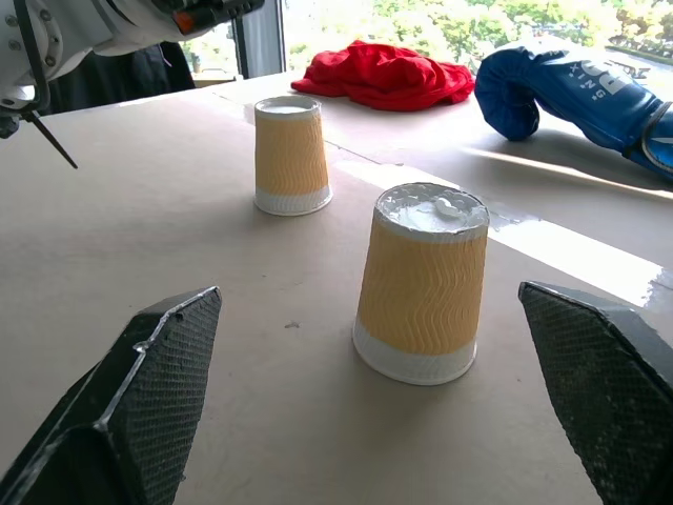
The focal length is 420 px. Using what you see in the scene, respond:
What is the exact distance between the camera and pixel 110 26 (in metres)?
0.223

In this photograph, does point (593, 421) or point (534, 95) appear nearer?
point (593, 421)

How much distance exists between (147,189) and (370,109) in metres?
0.343

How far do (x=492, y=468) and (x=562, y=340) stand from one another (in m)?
0.119

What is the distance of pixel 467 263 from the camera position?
187 millimetres

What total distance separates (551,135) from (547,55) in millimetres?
115

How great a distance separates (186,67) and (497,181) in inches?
33.22

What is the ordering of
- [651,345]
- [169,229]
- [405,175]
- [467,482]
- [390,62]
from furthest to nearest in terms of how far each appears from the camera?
[390,62]
[405,175]
[169,229]
[467,482]
[651,345]

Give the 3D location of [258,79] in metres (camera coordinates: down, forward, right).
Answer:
(-0.320, 0.764, -0.134)

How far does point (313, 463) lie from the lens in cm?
18.0

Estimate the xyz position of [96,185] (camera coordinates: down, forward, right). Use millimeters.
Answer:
(-67, 413, -235)

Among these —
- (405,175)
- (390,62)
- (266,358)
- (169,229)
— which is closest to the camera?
(266,358)

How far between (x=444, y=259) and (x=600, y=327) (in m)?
0.112

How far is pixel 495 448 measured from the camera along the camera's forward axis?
0.183 meters

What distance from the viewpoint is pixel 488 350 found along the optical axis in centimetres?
22.9

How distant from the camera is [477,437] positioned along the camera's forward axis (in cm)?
18.8

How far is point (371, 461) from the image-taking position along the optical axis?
180mm

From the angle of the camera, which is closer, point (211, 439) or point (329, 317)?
point (211, 439)

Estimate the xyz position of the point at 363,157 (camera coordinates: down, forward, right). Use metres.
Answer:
(-0.105, 0.460, 0.036)

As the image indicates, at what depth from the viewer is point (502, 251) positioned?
0.304m

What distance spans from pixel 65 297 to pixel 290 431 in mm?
184

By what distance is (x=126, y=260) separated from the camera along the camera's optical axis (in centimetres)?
30.7

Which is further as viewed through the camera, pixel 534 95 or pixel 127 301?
pixel 534 95
